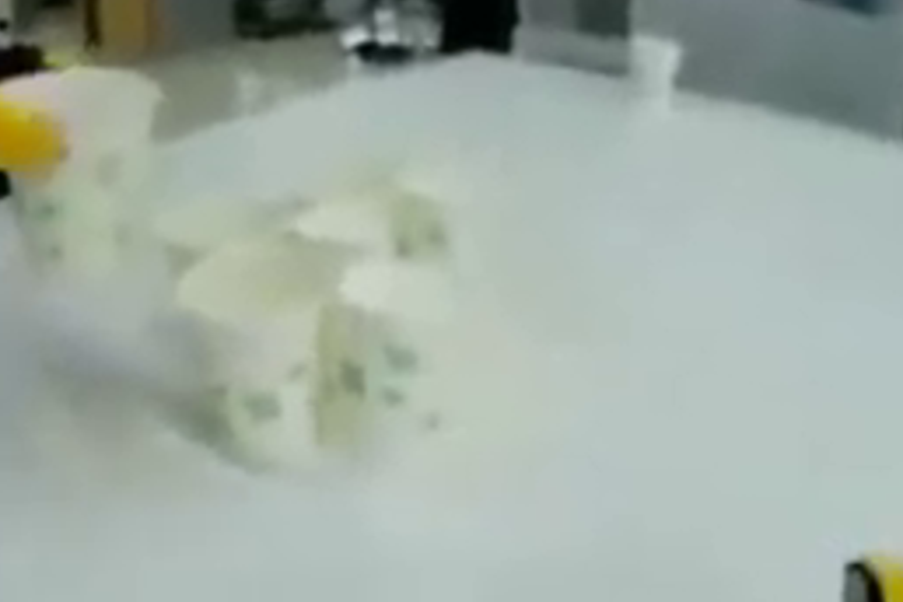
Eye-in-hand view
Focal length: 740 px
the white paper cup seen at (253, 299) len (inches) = 4.2
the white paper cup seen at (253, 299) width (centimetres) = 5.5
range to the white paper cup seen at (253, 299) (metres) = 0.327
